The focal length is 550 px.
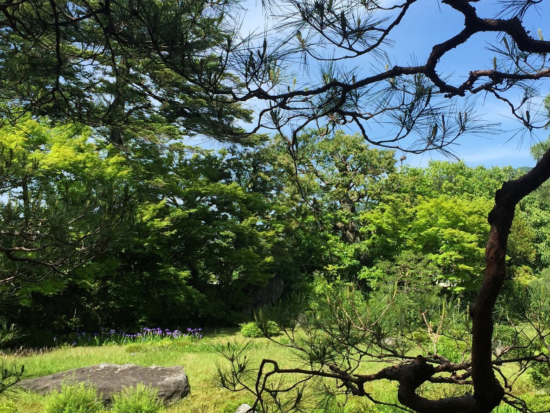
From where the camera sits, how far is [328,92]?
7.82ft

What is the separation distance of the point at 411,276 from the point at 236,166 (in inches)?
593

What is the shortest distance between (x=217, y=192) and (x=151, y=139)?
226 centimetres

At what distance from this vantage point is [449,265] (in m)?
15.6

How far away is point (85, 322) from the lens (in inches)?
595

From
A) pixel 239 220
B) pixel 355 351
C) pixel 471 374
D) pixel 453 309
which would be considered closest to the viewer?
pixel 471 374

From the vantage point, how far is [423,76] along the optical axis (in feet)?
7.74

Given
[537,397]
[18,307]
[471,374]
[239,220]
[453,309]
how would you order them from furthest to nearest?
[239,220] > [18,307] > [537,397] > [453,309] > [471,374]

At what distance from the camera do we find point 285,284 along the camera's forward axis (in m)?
18.4

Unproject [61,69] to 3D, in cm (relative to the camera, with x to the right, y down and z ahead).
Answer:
(-98, -64, 271)

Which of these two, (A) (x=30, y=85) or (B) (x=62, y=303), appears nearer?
(A) (x=30, y=85)

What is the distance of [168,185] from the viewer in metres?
15.4

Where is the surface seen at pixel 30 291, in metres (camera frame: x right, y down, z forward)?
(-5.14, 1.80, 12.42)

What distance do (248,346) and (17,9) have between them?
1850 mm

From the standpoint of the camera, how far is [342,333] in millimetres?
2249

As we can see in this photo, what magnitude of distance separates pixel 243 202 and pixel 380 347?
47.9 ft

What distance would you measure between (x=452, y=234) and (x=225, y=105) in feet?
46.7

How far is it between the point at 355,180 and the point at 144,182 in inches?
274

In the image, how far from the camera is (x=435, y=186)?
2249 cm

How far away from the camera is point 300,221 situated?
1785cm

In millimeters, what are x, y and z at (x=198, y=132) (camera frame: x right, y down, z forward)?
(-348, -344, 2636)

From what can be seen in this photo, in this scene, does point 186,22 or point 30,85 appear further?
point 30,85
